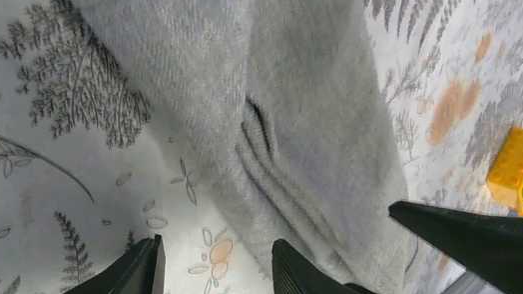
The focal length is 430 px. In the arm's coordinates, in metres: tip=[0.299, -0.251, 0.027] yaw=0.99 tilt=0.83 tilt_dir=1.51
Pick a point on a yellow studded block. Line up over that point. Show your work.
Yellow studded block: pixel (522, 161)
Where the gripper would land: (184, 223)
Offset right in the image ≈ 0.416 m
Offset up in the image ≈ -0.094 m, ignoring height (the point only appears above the landing spot because of the viewpoint)
Image right, in the arm's axes = (cos(yaw), sin(yaw)) = (cos(0.99), sin(0.99)) = (0.549, 0.836)
Image up, in the arm's axes = (-sin(yaw), cos(yaw)) = (-0.836, 0.549)
Move = offset right × image right + offset up × image up = 0.416 × (0.549, 0.836) + (-0.094) × (-0.836, 0.549) = (0.307, 0.296) m
Target = tip + move = (0.299, -0.251) + (0.307, 0.296) = (0.606, 0.045) m
Distance to move = √(0.307² + 0.296²) = 0.426 m
Lined up already (within 0.02 m)? 0.426 ≥ 0.02, so no
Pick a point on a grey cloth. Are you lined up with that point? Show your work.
Grey cloth: pixel (229, 21)
Where the gripper would land: (184, 223)
Offset right in the image ≈ 0.010 m
Offset up in the image ≈ 0.071 m
Image right, in the arm's axes = (cos(yaw), sin(yaw)) = (cos(0.99), sin(0.99)) = (0.549, 0.836)
Image up, in the arm's axes = (-sin(yaw), cos(yaw)) = (-0.836, 0.549)
Move = offset right × image right + offset up × image up = 0.010 × (0.549, 0.836) + 0.071 × (-0.836, 0.549) = (-0.054, 0.047) m
Target = tip + move = (0.299, -0.251) + (-0.054, 0.047) = (0.245, -0.204) m
Distance to move = √((-0.054)² + 0.047²) = 0.072 m
Lined up (within 0.02 m)? 0.072 ≥ 0.02, so no
